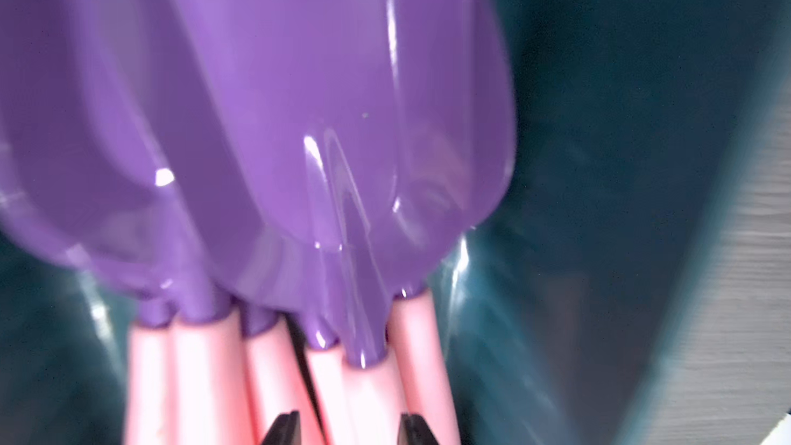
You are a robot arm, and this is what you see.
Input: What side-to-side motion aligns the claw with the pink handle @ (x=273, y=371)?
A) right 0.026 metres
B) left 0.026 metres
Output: B
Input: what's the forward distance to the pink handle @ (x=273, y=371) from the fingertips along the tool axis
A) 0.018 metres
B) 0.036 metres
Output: A
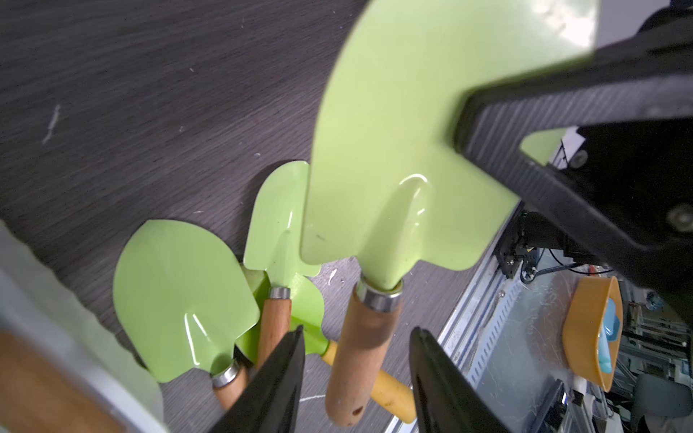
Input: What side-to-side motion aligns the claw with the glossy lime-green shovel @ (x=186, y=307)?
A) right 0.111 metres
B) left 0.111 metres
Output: B
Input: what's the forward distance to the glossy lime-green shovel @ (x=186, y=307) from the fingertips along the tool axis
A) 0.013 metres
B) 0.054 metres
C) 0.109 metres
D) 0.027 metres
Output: B
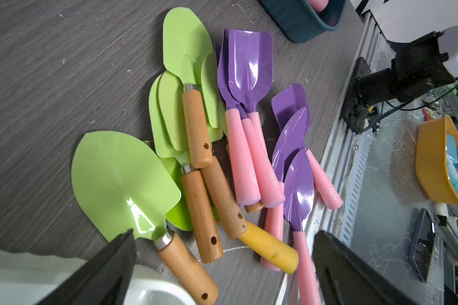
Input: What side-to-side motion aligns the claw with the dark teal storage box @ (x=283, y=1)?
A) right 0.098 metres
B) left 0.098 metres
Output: A
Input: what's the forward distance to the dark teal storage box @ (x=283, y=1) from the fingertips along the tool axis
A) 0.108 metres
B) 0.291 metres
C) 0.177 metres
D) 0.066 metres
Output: B
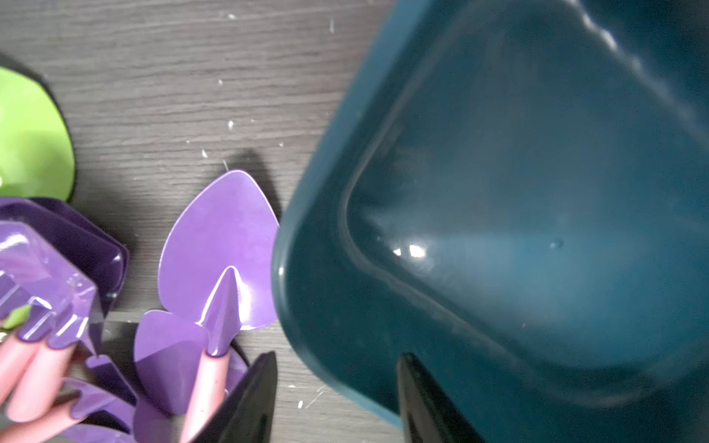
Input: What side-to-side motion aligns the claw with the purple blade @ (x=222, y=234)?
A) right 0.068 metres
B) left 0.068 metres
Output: B
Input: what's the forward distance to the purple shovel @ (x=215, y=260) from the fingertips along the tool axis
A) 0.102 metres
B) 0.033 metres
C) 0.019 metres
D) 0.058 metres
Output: D
